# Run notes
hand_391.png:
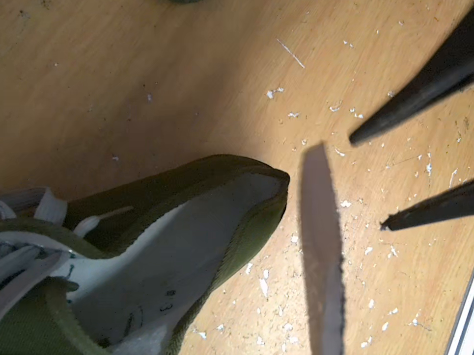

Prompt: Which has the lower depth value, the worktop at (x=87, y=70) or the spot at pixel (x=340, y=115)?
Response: The worktop at (x=87, y=70)

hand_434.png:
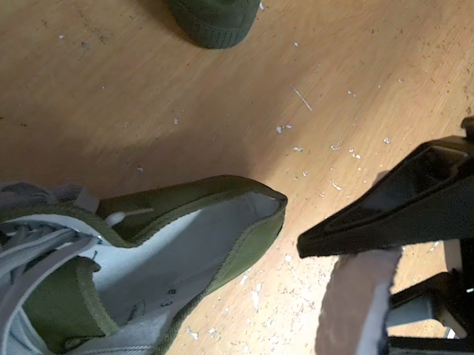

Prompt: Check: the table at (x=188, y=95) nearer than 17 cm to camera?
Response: No

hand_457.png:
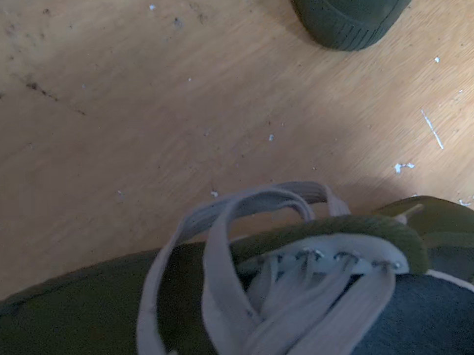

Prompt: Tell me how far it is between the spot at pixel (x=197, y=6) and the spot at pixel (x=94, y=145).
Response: About 9.4 cm

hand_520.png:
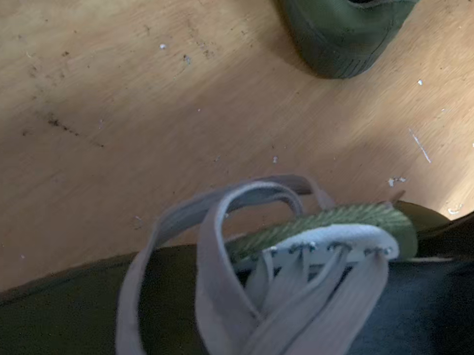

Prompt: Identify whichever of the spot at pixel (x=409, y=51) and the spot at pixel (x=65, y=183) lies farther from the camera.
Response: The spot at pixel (x=409, y=51)

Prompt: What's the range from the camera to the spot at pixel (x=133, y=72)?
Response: About 21.4 cm

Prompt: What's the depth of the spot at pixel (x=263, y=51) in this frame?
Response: About 23.3 cm

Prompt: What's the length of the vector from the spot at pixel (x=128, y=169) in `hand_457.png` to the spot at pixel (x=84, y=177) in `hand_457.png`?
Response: About 2.0 cm

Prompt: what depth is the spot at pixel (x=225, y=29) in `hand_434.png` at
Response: About 28.6 cm

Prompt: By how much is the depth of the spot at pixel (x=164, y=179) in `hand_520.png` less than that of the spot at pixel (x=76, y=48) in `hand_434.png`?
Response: 8.4 cm

